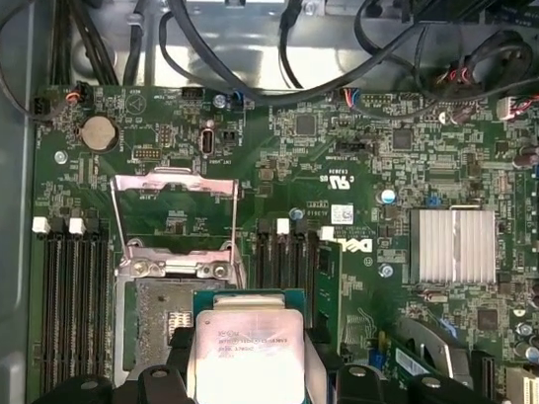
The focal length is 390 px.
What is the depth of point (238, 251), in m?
0.231
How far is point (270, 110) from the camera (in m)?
0.235
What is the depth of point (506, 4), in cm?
17.1
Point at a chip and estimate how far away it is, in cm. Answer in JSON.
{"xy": [486, 316], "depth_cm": 22.8}
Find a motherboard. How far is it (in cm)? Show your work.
Pixel: (399, 221)
Edges: (32, 243), (535, 244)
Size in pixels = √((535 - 32)² + (244 - 243)²) = 503 px
Real size ≈ 29.9 cm
Distance from the camera = focal length · real size / size in pixels = 390 · 29.9 / 503 = 23.2 cm
